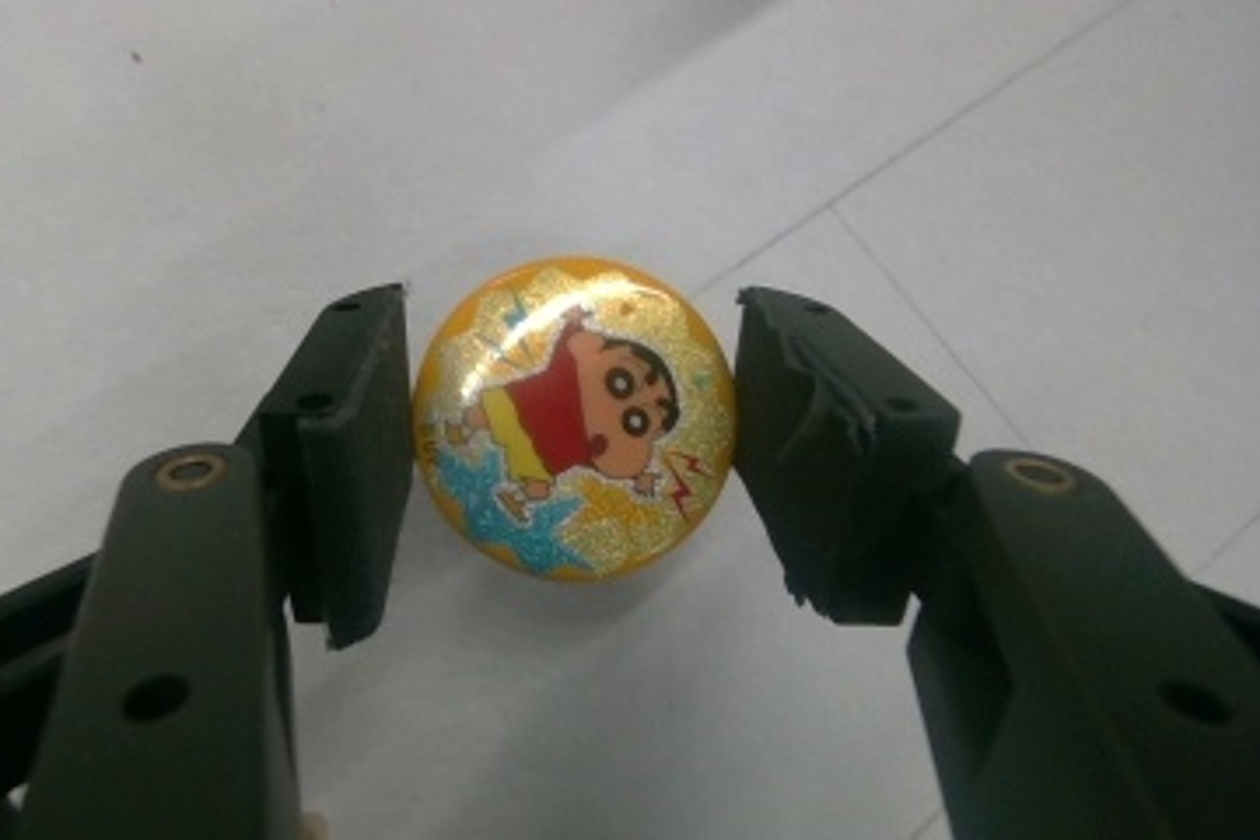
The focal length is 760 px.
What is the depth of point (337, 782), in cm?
11.7
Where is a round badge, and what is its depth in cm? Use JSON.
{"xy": [575, 411], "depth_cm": 9.3}
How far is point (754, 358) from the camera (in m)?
0.10
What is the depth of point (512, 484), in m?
0.09
